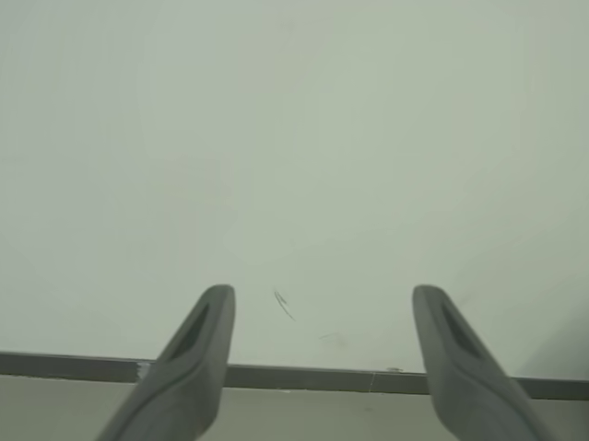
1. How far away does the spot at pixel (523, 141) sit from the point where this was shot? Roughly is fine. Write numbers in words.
Fifty centimetres
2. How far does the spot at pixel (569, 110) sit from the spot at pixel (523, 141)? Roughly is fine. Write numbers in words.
Six centimetres
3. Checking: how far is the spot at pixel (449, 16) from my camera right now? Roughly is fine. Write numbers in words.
Forty-four centimetres
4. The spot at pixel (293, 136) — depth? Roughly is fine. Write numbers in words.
Fifty-one centimetres
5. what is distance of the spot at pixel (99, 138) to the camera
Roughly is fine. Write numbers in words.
Fifty-two centimetres
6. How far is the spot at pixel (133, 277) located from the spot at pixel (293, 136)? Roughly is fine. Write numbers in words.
Twenty-nine centimetres
